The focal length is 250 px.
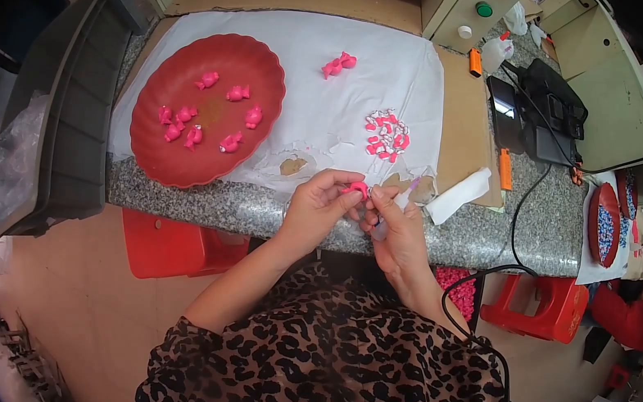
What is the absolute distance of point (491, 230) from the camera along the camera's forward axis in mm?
363

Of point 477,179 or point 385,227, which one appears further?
point 477,179

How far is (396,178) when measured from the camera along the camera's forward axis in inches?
13.71

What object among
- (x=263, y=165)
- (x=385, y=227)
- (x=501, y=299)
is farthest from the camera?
(x=501, y=299)

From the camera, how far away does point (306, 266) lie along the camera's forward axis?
0.460 m

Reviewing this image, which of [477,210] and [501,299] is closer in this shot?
[477,210]

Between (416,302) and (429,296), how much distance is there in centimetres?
2.1

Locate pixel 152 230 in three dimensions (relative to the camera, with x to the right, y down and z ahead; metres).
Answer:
(-0.486, 0.074, 0.596)

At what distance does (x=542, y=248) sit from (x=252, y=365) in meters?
0.562

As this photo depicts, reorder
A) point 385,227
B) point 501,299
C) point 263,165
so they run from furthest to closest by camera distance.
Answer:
1. point 501,299
2. point 263,165
3. point 385,227

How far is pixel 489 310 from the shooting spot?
1.043 metres

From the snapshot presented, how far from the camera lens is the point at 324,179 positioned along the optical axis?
0.292 meters

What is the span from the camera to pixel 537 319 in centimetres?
71.9

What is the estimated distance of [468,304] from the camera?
1014 millimetres

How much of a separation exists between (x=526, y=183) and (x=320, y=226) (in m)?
0.426

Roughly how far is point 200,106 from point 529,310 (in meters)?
1.981

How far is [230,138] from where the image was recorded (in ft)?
1.089

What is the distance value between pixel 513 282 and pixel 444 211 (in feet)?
3.527

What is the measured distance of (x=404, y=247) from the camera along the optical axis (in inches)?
10.65

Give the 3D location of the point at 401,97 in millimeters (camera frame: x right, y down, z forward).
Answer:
(122, -165, 359)

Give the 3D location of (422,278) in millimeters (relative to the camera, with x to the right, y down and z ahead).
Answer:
(121, 93, 277)

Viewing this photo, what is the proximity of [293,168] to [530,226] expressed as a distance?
1.504 ft

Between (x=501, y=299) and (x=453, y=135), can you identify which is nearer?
(x=453, y=135)
